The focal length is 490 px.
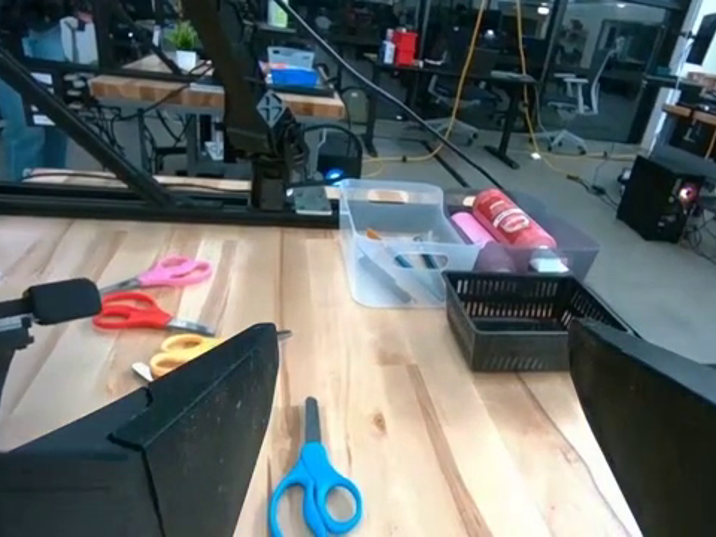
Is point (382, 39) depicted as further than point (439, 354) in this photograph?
Yes

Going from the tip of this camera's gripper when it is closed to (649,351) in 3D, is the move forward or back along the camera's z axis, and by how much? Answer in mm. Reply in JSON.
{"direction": "back", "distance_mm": 21}

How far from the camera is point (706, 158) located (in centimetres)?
325.1

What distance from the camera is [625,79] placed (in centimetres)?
472.5

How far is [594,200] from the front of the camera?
4.05m

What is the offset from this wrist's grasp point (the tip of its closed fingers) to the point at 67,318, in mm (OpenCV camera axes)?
(-204, 15, 216)

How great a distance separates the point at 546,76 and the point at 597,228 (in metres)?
2.04

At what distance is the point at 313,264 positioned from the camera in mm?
598

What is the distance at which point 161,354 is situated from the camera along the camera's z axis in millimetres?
409

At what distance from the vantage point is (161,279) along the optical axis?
0.52 metres

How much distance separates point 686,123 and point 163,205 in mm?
3884

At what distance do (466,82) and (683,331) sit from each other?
3140 millimetres

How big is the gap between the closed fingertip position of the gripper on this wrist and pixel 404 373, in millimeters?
332

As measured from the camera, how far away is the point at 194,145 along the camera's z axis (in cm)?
262.4

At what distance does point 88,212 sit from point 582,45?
510.9 cm

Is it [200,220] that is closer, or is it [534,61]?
[200,220]

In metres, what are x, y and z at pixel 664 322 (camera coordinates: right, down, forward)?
(1.532, 0.272, 2.322)

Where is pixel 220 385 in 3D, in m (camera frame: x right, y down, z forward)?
(-0.022, 0.019, 0.081)

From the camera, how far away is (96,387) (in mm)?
381

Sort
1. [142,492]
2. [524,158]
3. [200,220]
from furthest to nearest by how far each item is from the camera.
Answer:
[524,158], [200,220], [142,492]

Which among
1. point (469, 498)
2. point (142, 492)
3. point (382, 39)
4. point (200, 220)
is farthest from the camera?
point (382, 39)

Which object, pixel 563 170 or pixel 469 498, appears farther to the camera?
pixel 563 170

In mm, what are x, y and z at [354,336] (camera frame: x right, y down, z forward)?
(-3, 65, 472)

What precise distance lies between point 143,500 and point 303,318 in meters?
0.43

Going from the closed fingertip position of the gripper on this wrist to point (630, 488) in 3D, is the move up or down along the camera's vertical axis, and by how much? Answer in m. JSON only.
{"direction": "down", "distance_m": 0.026}

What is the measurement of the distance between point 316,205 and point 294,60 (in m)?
1.40

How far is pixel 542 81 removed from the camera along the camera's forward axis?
460.1cm
